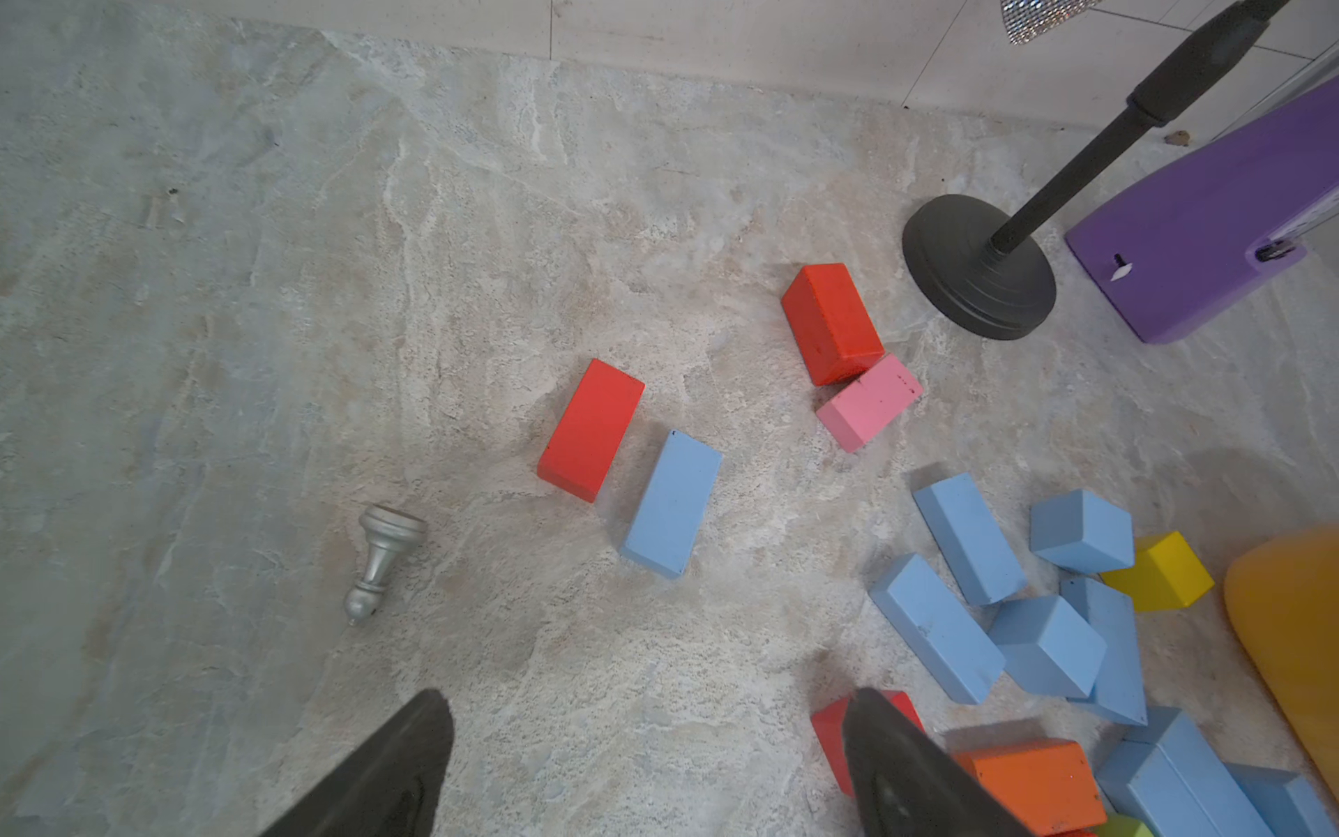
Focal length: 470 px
[INFO] breadth of the blue brick seen at (923, 608): 0.03 meters
[INFO] depth to the blue brick seen at (923, 608): 0.21 meters
[INFO] camera-to-silver pawn seen at (397, 530) distance: 0.17 meters
